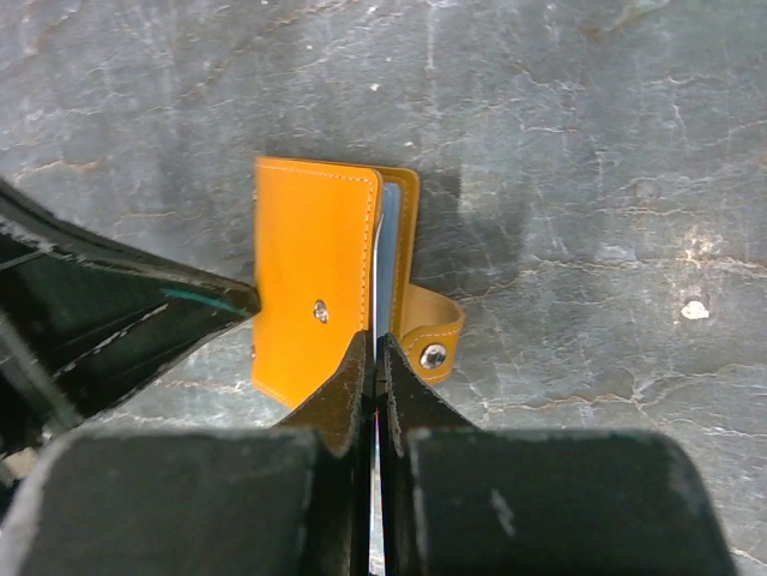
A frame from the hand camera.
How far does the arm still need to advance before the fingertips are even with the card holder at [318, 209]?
Around 4.7 cm to go.
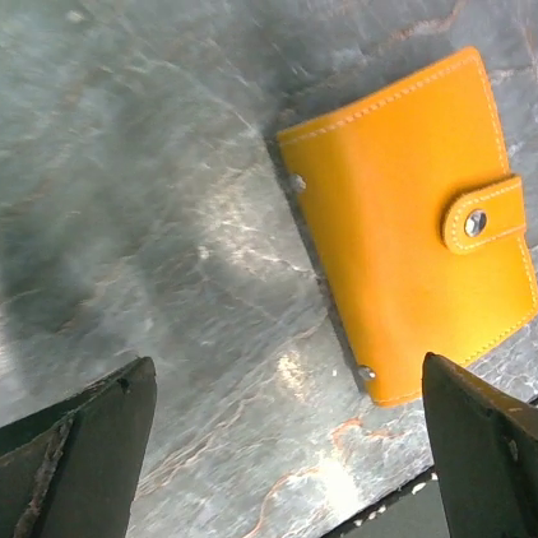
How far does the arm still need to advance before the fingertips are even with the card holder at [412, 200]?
Around 4.9 cm to go.
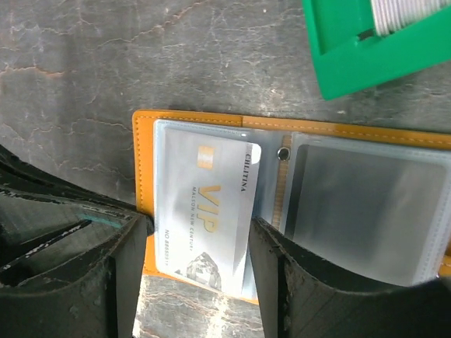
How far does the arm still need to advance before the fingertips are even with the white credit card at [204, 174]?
Around 2.0 cm to go.
